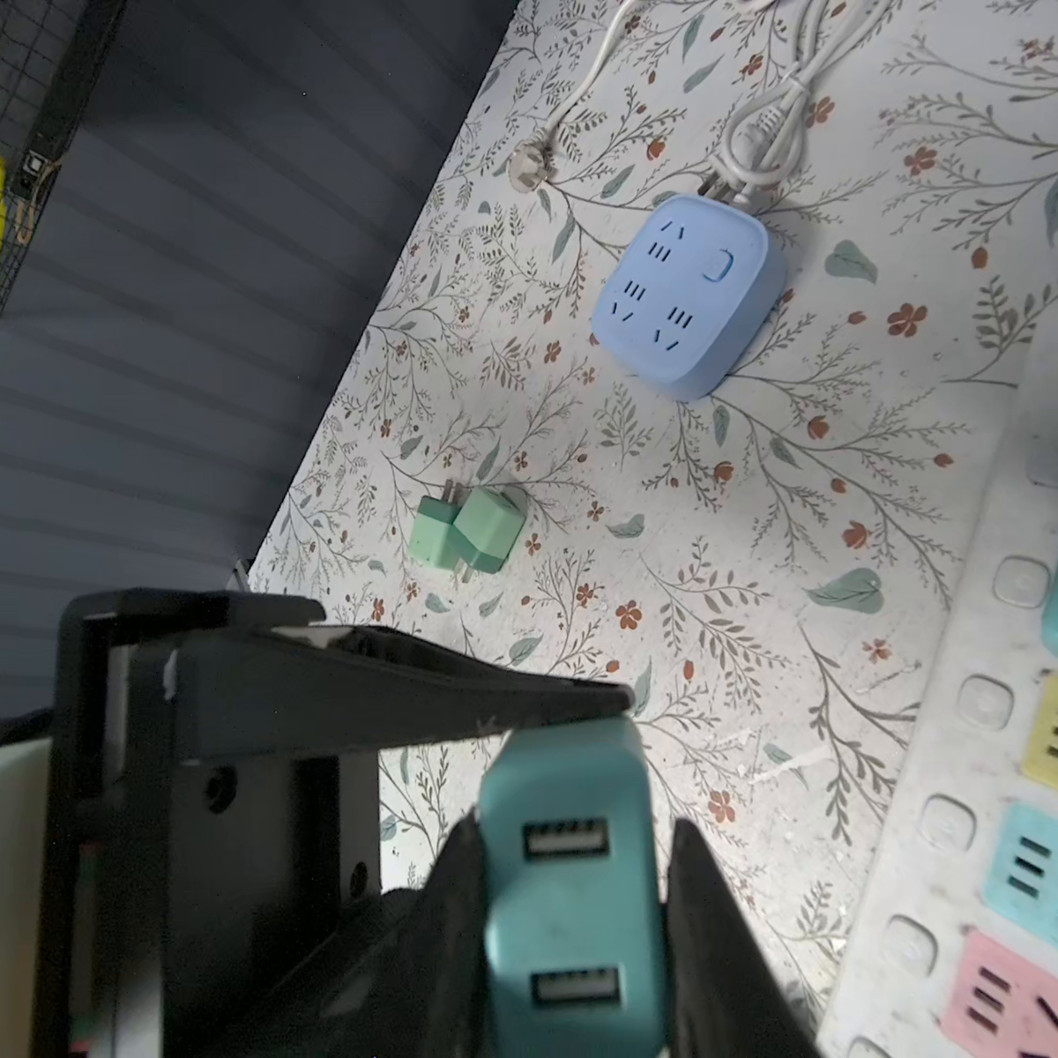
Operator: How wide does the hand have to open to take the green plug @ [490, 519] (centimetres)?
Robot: approximately 4.5 centimetres
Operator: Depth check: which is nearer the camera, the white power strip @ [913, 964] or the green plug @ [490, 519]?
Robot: the white power strip
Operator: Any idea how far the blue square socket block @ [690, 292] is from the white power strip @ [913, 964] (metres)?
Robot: approximately 0.297 metres
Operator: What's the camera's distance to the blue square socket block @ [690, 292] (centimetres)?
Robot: approximately 33.3 centimetres
